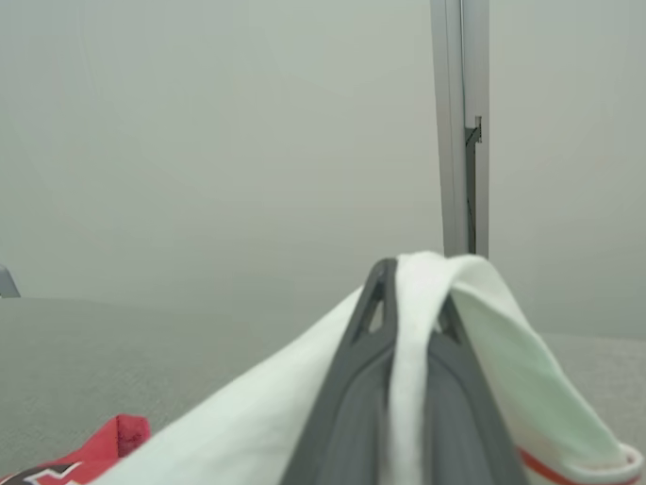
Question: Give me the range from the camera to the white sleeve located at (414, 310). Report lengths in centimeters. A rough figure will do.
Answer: Somewhere near 8cm.

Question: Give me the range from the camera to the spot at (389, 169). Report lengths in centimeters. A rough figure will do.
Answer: Somewhere near 64cm.

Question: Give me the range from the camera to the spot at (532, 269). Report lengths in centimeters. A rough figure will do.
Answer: Somewhere near 61cm.

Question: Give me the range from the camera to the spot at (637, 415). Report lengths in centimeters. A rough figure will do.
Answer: Somewhere near 26cm.

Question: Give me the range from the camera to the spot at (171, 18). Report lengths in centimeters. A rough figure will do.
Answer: Somewhere near 69cm.

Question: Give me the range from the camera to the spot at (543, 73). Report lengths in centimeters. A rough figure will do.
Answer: Somewhere near 51cm.

